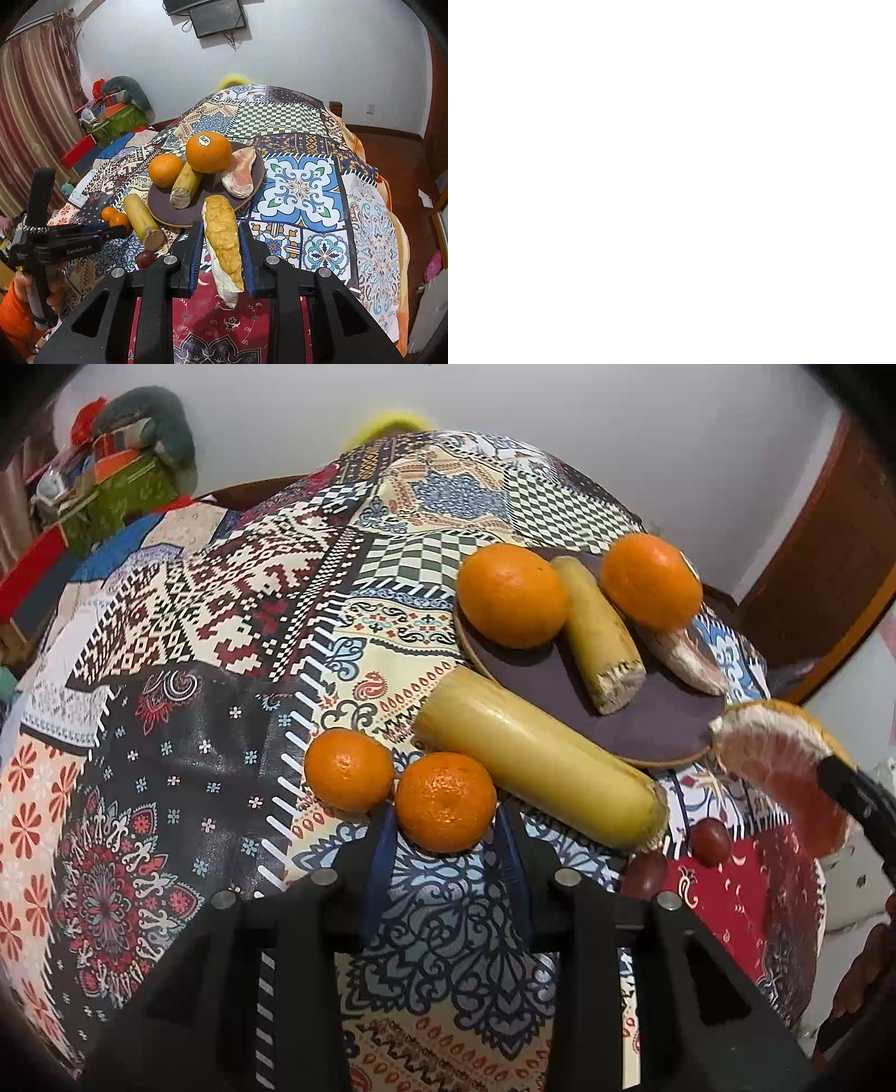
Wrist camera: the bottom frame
the dimpled small mandarin at (x=445, y=802) width across (centimeters):
4
the smooth yellow cane stick at (x=537, y=765) camera range (centimeters):
12
lens-to-dimpled small mandarin at (x=445, y=802) distance (centimeters):
11
the smooth yellow cane stick at (x=537, y=765) width (centimeters):
3
